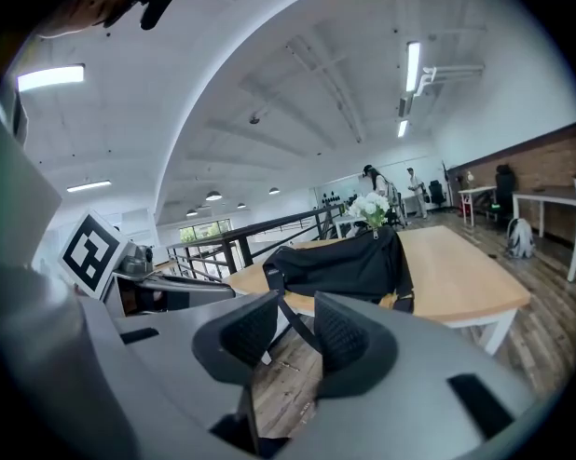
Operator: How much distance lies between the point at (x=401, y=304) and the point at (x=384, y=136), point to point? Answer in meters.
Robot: 6.322 m
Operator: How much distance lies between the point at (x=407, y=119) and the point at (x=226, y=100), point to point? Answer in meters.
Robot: 4.374 m
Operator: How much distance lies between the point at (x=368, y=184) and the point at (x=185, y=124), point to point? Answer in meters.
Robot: 5.926 m
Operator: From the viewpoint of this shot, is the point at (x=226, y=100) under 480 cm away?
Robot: Yep
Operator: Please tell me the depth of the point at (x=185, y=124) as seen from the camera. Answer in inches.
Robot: 38.9 in
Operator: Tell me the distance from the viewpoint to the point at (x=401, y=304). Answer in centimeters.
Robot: 24.0 cm
